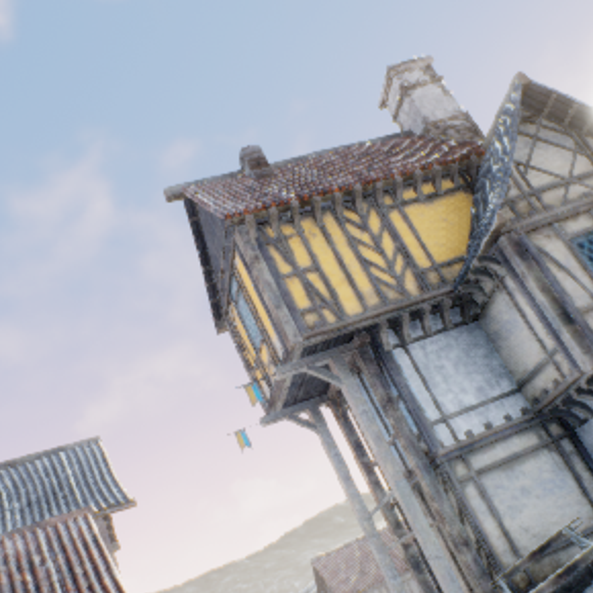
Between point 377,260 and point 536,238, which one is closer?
point 536,238

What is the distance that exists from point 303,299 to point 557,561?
6880mm

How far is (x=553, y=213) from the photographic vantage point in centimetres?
1305

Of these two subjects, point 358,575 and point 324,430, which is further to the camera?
point 358,575

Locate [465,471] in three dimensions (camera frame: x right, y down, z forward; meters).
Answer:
(3.27, 3.42, 12.49)

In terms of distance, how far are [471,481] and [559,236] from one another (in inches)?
198

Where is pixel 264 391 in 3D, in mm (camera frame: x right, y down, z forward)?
(-761, 2337, 15621)

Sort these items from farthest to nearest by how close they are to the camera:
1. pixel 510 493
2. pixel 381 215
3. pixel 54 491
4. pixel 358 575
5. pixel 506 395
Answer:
pixel 358 575 → pixel 54 491 → pixel 381 215 → pixel 506 395 → pixel 510 493

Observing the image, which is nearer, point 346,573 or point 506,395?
point 506,395

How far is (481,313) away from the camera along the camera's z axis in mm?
14183

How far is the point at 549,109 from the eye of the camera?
1417 centimetres

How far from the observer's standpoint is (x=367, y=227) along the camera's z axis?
47.7 ft

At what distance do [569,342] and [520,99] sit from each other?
5185 millimetres

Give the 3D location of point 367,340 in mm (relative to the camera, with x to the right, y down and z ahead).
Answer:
(1469, 960, 13608)

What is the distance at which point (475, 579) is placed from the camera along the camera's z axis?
1166cm

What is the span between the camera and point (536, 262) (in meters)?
12.4

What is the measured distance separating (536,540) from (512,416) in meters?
2.49

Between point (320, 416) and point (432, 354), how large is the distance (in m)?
3.48

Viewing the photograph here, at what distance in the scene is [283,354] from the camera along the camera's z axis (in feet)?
43.6

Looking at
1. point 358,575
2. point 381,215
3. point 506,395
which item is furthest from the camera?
point 358,575

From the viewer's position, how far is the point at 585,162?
13.9 metres

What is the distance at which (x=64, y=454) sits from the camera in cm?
1977

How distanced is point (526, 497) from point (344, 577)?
3050cm
